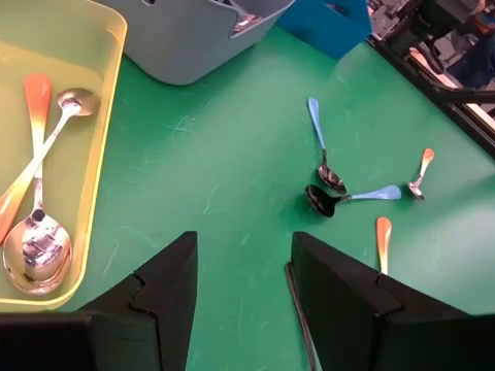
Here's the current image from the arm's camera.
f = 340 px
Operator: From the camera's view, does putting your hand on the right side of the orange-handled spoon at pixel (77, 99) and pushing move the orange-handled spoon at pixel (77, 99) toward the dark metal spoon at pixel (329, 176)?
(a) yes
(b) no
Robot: b
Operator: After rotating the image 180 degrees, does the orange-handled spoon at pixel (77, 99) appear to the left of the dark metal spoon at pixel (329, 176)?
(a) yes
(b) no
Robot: b
